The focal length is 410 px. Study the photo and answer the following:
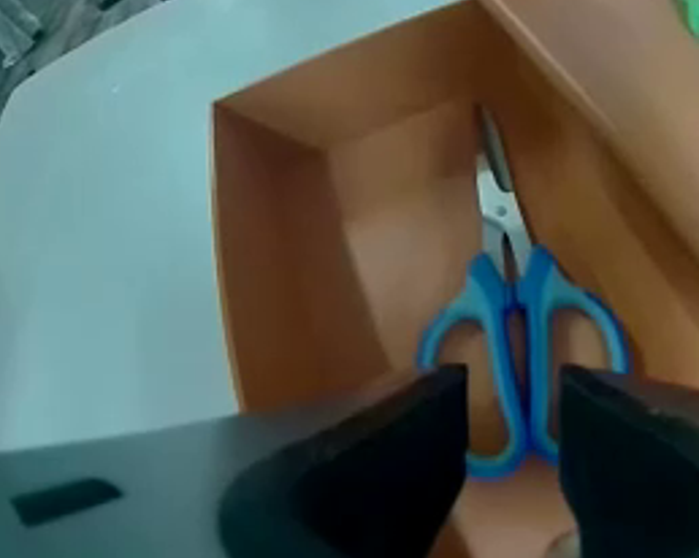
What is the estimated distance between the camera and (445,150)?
17.3cm

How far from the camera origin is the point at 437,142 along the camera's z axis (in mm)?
176

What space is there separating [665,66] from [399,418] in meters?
0.12

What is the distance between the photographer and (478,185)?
0.520ft

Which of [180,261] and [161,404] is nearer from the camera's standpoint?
[161,404]

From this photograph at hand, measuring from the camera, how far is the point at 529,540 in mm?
120

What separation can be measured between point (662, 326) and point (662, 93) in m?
0.08

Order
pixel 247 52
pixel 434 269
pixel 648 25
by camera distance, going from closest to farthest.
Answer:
pixel 648 25 → pixel 434 269 → pixel 247 52

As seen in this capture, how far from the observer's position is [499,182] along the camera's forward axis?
0.15 metres

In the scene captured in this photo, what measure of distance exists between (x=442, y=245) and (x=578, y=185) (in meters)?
0.06

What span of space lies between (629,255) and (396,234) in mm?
93

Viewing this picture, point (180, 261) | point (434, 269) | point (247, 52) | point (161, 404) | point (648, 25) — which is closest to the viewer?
point (648, 25)

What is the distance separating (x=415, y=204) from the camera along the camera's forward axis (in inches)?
6.69

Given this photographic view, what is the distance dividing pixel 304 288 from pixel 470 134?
0.321 ft

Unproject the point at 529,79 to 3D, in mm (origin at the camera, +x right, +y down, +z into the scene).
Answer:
(65, -76, 132)

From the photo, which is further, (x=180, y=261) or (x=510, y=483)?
(x=180, y=261)

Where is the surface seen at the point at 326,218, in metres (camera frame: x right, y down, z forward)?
(-0.010, -0.026, 0.183)

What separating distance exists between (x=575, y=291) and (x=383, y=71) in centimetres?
11.8

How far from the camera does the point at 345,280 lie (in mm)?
171

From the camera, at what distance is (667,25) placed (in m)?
0.09

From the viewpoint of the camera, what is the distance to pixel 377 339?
15.9cm

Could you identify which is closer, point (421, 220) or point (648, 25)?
point (648, 25)

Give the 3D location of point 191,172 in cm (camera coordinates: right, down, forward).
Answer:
(-9.1, -5.6, 23.6)
